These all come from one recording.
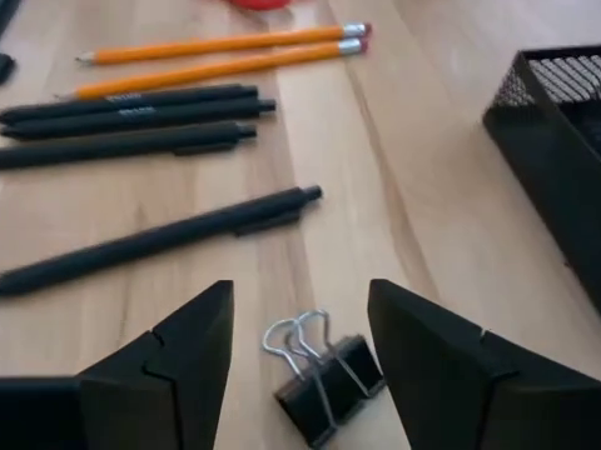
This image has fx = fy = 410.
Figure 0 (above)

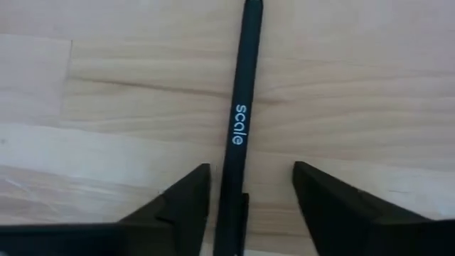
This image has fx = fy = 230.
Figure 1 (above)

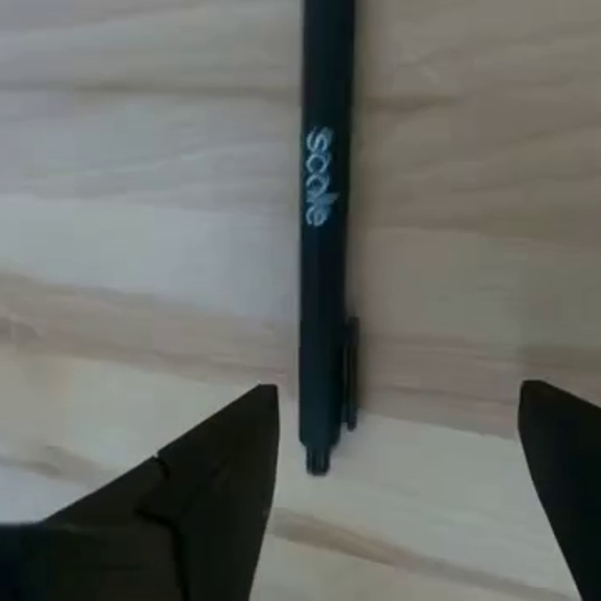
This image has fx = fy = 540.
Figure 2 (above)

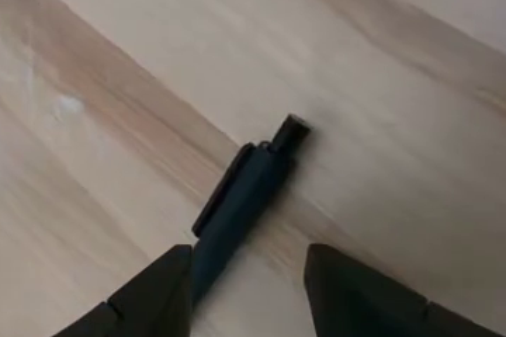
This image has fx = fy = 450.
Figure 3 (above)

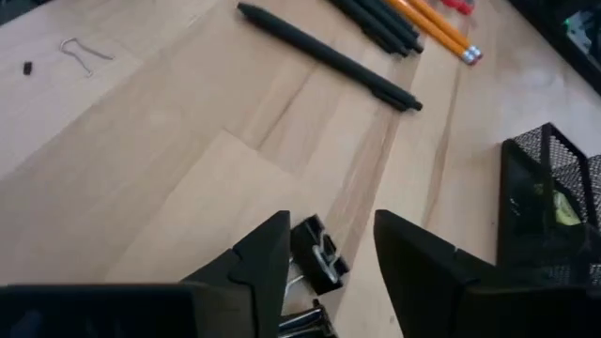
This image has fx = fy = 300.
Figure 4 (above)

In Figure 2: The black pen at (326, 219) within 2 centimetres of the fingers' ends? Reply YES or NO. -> NO.
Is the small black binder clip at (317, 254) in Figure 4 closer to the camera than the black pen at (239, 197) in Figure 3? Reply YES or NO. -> NO.
